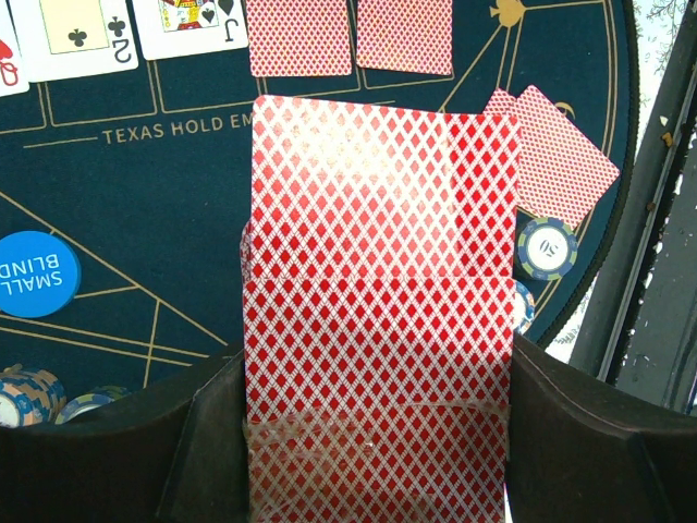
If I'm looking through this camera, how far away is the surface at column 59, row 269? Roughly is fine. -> The depth is 29 centimeters.
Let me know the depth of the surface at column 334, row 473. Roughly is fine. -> 11 centimeters, roughly.
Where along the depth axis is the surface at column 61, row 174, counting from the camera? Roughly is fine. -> Looks like 29 centimeters.
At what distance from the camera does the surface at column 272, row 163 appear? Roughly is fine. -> Approximately 10 centimeters.
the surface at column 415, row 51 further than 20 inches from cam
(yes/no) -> No.
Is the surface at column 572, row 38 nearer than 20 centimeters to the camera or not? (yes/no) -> No.
